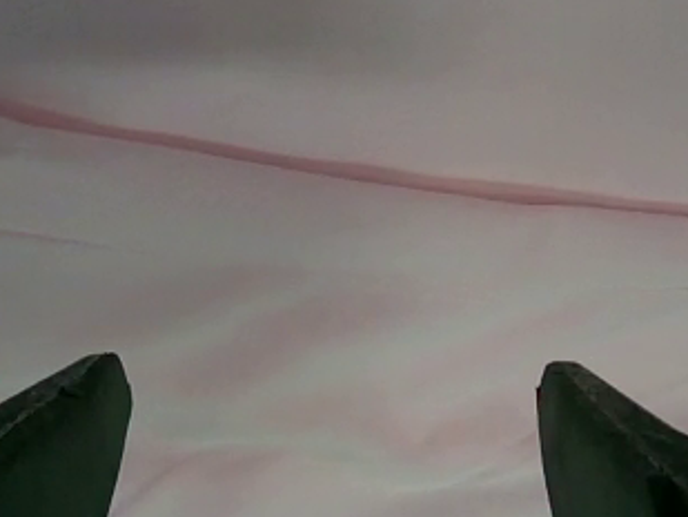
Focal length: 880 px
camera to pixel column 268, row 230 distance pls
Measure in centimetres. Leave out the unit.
21.0

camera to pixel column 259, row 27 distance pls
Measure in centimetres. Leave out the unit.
18.2

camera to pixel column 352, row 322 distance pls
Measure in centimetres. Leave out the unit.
23.1

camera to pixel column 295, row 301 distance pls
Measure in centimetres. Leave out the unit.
22.4

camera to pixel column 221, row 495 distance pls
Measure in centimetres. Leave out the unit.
26.5

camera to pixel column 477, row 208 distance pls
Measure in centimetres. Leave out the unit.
21.5

